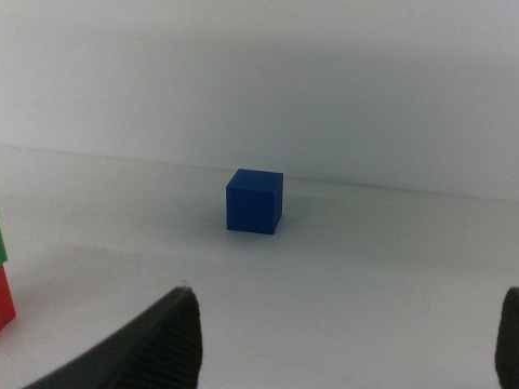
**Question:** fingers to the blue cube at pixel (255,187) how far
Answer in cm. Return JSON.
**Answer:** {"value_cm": 39.1}

